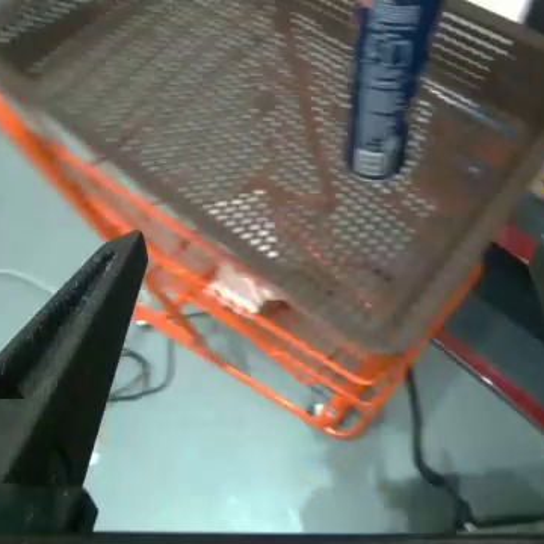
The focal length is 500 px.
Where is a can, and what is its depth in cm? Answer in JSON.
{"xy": [387, 83], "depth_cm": 41.9}
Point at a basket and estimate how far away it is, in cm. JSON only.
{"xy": [194, 123], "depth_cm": 58.4}
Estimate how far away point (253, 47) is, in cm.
61.2
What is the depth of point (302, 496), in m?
1.077
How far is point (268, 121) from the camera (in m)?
0.580
